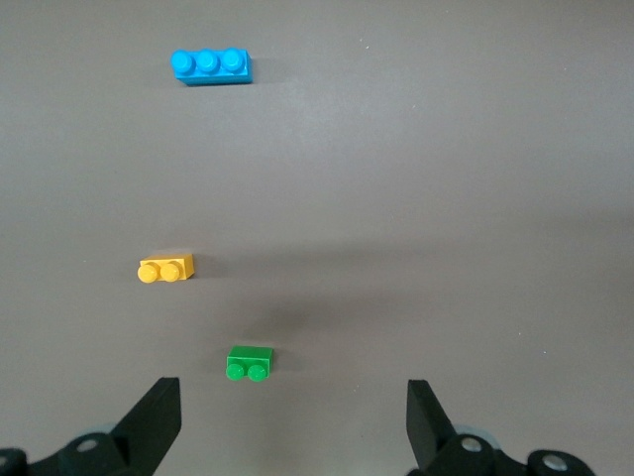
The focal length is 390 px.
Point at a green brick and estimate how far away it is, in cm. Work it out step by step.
Location: (248, 362)
Edge pixels: (226, 362), (271, 364)
Span in pixels = √((271 - 226)² + (364 - 362)²) = 45 px
True span ≈ 6.7 cm
Depth = focal length × true span / span in pixels = 390 × 6.7 / 45 = 58.1 cm
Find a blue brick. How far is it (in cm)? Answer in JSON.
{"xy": [210, 67], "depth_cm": 48.1}
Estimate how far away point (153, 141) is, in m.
0.54
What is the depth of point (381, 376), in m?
0.61
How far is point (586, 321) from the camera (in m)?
0.59
